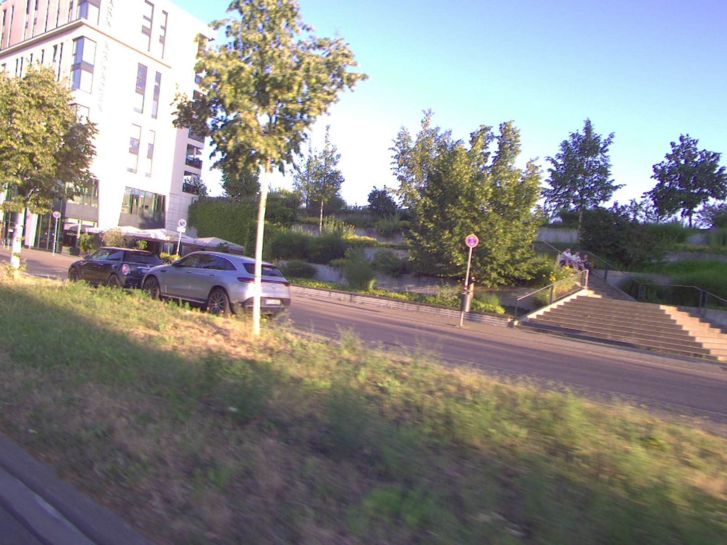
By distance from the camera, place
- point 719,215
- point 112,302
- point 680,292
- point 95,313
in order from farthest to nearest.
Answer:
point 719,215 > point 680,292 > point 112,302 > point 95,313

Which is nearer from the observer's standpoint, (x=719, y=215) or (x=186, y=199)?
(x=719, y=215)

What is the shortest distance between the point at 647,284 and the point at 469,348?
13.2 m

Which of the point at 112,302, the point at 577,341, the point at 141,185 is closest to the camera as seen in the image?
the point at 112,302

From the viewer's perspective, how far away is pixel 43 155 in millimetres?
13508

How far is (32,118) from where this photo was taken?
1248cm

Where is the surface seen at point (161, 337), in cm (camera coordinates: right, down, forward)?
(-318, 100, 722)

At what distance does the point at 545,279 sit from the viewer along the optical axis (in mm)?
19702

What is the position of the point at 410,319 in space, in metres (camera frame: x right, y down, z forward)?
(1.77, 1.69, 16.83)

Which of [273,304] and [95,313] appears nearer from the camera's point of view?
[95,313]

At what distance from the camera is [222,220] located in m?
46.7

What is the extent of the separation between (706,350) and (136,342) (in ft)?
52.8

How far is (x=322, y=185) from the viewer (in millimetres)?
30157

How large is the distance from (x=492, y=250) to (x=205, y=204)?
3979 centimetres

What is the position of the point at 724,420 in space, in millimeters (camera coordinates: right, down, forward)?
(5534, 2173, 6578)

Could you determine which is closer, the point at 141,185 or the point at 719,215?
the point at 719,215

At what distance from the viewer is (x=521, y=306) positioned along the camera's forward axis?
1969 centimetres

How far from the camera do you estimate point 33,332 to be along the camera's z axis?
654cm

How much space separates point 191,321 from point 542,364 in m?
7.78

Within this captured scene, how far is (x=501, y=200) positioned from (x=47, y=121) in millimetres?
16611

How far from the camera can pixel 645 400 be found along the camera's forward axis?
24.2 feet

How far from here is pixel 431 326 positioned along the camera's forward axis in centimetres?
1553

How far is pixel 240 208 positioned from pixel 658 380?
135 ft
